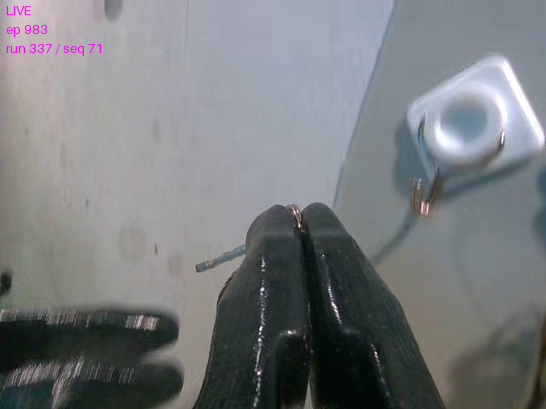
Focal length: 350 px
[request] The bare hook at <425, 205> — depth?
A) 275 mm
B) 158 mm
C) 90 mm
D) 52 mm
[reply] B
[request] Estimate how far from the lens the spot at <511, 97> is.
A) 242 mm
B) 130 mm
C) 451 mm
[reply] B
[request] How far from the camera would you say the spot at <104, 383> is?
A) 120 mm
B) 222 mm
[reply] A
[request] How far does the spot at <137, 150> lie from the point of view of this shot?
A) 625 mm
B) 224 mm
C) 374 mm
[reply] C
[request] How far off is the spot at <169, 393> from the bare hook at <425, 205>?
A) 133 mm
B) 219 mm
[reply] A
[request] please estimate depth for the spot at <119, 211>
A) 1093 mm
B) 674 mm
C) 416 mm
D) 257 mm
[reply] C
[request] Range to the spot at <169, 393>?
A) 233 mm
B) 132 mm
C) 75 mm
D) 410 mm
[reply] B
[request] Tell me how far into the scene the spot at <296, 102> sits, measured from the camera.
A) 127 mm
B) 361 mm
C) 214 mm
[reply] C
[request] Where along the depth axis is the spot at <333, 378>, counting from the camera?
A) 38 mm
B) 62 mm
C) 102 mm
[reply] B
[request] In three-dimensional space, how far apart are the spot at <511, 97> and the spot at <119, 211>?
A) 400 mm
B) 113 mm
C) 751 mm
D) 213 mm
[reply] A
